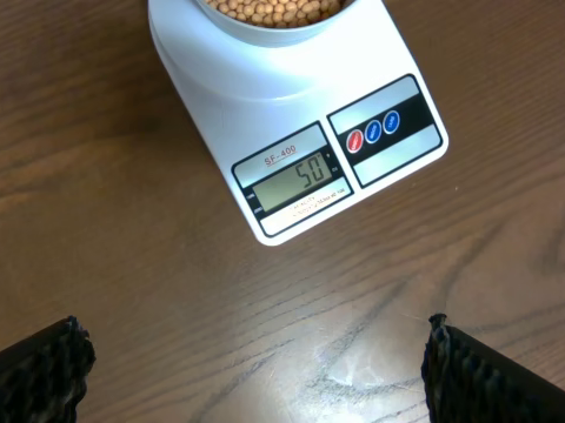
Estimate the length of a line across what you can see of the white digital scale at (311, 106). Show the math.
Actual size ≈ 15.1 cm
Edges: (199, 131), (395, 27)
Size in the image = √((395 - 199)² + (131 - 27)²) = 222 px
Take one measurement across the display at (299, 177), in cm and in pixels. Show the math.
Actual size ≈ 5.2 cm
Edges: (257, 199), (326, 165)
Size in the image = √((326 - 257)² + (199 - 165)²) = 77 px
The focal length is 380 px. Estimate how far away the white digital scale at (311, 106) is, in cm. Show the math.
Depth = focal length · actual size / size in the image = 380 · 15.1 / 222 = 25.8 cm
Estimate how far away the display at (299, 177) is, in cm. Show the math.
Depth = focal length · actual size / size in the image = 380 · 5.2 / 77 = 25.7 cm
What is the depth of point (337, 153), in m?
0.258
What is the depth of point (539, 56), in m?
0.287
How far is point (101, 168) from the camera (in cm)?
26.9
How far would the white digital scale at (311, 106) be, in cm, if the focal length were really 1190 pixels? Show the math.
Depth = focal length · actual size / size in the image = 1190 · 15.1 / 222 = 80.9 cm
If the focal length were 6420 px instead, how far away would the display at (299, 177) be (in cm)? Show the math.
Depth = focal length · actual size / size in the image = 6420 · 5.2 / 77 = 433.6 cm
